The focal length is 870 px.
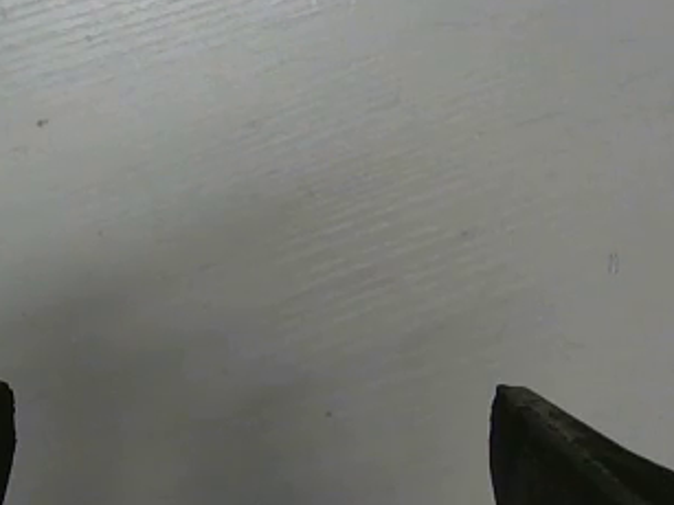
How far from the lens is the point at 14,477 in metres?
0.246

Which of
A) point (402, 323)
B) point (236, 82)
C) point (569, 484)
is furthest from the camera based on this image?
point (402, 323)

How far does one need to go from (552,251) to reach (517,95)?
4.8cm

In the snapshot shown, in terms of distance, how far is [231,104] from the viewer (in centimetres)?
23.8

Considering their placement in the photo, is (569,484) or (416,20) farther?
(416,20)

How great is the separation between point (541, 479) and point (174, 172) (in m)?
0.150

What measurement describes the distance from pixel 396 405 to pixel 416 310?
0.030 m

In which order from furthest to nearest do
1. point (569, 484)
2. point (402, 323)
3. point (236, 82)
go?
point (402, 323), point (236, 82), point (569, 484)

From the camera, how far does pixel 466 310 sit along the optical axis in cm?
26.4

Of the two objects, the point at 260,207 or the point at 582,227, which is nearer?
the point at 260,207

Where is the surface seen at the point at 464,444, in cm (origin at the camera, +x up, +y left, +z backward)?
(-6.1, -4.0, -27.2)

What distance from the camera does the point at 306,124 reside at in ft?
0.799

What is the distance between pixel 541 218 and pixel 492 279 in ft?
0.075

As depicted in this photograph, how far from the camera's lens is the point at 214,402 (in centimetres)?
25.4

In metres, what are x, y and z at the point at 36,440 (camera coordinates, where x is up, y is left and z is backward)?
(-0.055, 0.088, -0.245)

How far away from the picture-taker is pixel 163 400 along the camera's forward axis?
0.822ft

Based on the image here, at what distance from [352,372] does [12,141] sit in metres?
0.118

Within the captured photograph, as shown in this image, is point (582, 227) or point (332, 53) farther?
point (582, 227)

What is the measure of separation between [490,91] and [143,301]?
11.6cm

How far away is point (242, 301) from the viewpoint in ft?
0.819

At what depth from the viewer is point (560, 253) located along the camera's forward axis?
266 mm

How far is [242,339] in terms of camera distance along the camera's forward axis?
252 mm

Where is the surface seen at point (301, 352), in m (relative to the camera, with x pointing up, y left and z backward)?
(-0.030, 0.011, -0.256)
